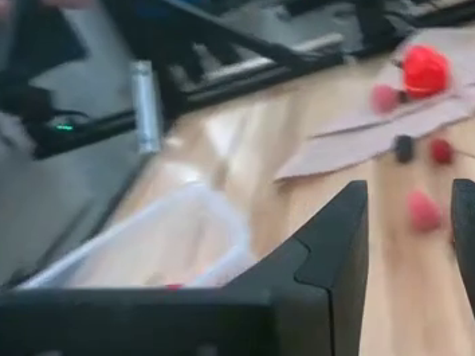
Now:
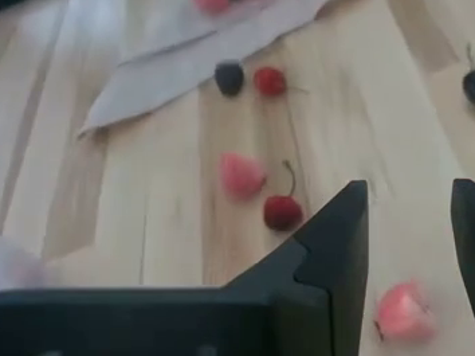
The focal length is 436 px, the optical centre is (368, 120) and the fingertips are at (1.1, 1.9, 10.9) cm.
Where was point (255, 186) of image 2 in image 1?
[434, 221]
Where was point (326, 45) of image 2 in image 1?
out of view
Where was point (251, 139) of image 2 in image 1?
[425, 192]
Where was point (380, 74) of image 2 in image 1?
out of view
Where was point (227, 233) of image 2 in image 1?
[409, 257]
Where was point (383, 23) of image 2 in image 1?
out of view
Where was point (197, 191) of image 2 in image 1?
[378, 226]
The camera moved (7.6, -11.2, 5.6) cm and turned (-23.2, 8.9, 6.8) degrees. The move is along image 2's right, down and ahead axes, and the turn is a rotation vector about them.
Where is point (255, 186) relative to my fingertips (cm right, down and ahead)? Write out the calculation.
Match in image 1: (434, 221)
Lens distortion: small
With the camera's turn undone = (434, 221) rotated by (23.2, -8.9, -6.8) degrees = (366, 37)
Shift in y = 37 - 186 = -149 px
Pixels from centre = 37 - 120 = -83 px
Depth = (focal length * move down - pixels from centre * move ahead) / shift = (436 * (-11.2) - (-83) * 5.6) / (-149) = (-4883.2 - (-464.8)) / (-149) = -4418.4 / (-149) = 29.7 cm
Right of the camera = (x - centre x) * depth / focal length = (255 - 368) * 29.7 / 436 = -7.7 cm
Down from the camera = (y - centre y) * depth / focal length = (186 - 120) * 29.7 / 436 = 4.5 cm
From the fingertips = (right, down, depth) - fingertips = (-7.7, 4.5, 29.7) - (1.1, 1.9, 10.9) = (-8.8, 2.6, 18.8) cm
Is that point where the fingertips would close? no
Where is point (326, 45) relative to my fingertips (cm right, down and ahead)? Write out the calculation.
Match in image 1: out of view, so can't triangulate
Estimated depth ≈ 35.9 cm
Right of the camera = (x - centre x) * depth / focal length = (326 - 368) * 35.9 / 436 = -3.5 cm
Down from the camera = (y - centre y) * depth / focal length = (45 - 120) * 35.9 / 436 = -6.2 cm
From the fingertips = (right, down, depth) - fingertips = (-3.5, -6.2, 35.9) - (1.1, 1.9, 10.9) = (-4.6, -8.1, 25.0) cm
Is that point where the fingertips would close? no
